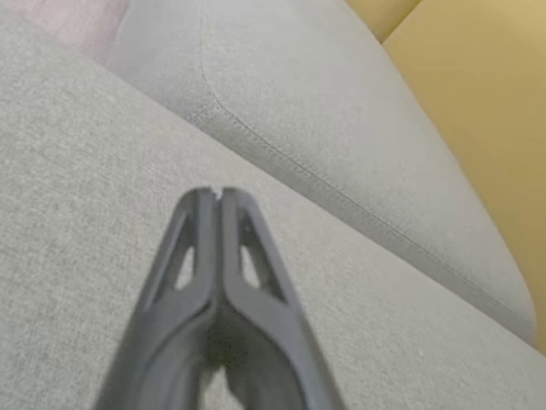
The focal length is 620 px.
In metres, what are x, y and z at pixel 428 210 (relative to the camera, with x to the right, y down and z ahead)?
(0.171, 0.005, 0.718)

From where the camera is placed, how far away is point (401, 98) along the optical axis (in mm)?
1028

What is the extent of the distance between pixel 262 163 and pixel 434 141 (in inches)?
18.96

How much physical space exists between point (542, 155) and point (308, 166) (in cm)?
55.0

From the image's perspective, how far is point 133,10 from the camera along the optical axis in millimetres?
1048

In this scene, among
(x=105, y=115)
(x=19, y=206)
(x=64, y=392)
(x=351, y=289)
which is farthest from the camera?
(x=351, y=289)

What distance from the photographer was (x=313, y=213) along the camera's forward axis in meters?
0.435

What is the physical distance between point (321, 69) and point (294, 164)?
22.4 cm

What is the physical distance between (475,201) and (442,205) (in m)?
0.182

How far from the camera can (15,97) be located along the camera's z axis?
0.889ft

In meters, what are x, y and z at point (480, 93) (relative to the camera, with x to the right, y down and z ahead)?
(0.392, -0.215, 1.214)

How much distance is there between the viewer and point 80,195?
251 millimetres

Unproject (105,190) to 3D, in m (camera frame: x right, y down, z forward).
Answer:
(-0.073, -0.006, 0.266)

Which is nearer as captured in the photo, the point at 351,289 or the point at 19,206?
the point at 19,206

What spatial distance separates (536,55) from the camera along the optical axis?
45.72 inches

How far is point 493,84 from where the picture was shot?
1.198 m

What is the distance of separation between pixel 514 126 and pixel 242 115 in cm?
66.8

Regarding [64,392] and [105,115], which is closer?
[64,392]

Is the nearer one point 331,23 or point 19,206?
point 19,206

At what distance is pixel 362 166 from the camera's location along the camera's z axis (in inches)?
26.34

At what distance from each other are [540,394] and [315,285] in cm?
22.9

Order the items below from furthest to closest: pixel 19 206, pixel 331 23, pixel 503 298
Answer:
1. pixel 331 23
2. pixel 503 298
3. pixel 19 206

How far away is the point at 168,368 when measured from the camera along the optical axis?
6.9 centimetres
